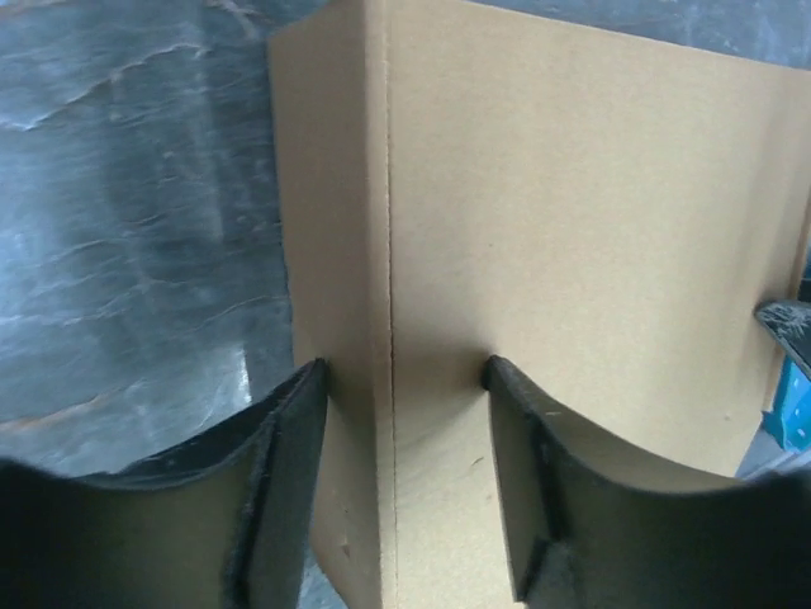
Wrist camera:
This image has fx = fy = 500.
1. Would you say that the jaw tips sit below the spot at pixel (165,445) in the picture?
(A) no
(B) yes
(A) no
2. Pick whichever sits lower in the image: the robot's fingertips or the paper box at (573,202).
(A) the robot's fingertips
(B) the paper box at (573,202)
(A) the robot's fingertips
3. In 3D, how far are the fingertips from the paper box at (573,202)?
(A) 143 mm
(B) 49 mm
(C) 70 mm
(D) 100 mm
(C) 70 mm
